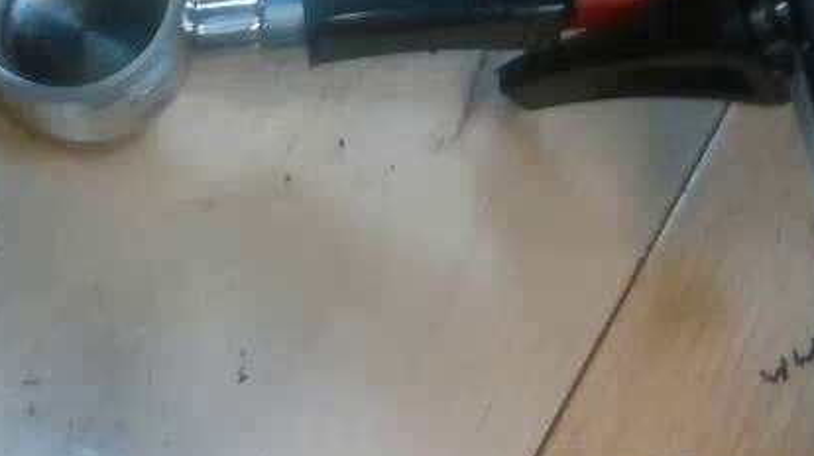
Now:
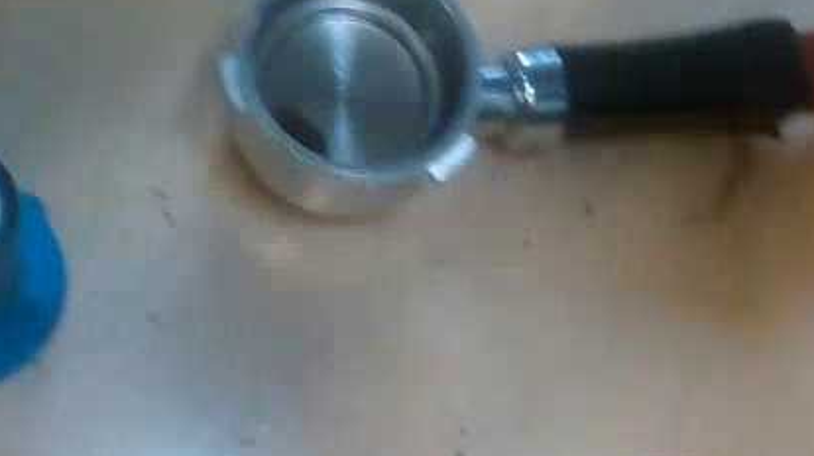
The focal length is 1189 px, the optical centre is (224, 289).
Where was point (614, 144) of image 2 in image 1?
[357, 83]
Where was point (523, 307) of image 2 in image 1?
[289, 236]
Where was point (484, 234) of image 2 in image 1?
[245, 174]
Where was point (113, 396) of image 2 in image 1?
out of view
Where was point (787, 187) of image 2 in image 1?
[519, 109]
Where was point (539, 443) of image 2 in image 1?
[316, 357]
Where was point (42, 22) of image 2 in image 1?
out of view
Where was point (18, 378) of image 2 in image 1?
out of view
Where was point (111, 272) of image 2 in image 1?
out of view
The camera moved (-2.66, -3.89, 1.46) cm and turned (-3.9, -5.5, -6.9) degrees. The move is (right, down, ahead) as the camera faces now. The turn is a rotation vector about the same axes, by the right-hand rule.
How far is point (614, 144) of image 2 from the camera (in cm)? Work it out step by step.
Same point in image 1: (357, 83)
Lens distortion: small
Without the rotation = (357, 83) rotated by (3.9, 5.5, 6.9) degrees = (506, 20)
Disparity in y = 20 - 144 = -124 px
Pixels from centre = 20 - 289 = -269 px
Depth = (focal length * move down - pixels from centre * move ahead) / disparity = (1189 * (-3.89) - (-269) * 1.46) / (-124) = (-4625.21 - (-392.74)) / (-124) = -4232.47 / (-124) = 34.1 cm
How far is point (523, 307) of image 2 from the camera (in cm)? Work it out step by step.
Same point in image 1: (289, 236)
Lens distortion: small
Without the rotation = (289, 236) rotated by (3.9, 5.5, 6.9) degrees = (416, 169)
Disparity in y = 169 - 307 = -138 px
Pixels from centre = 169 - 289 = -120 px
Depth = (focal length * move down - pixels from centre * move ahead) / disparity = (1189 * (-3.89) - (-120) * 1.46) / (-138) = (-4625.21 - (-175.2)) / (-138) = -4450.01 / (-138) = 32.2 cm
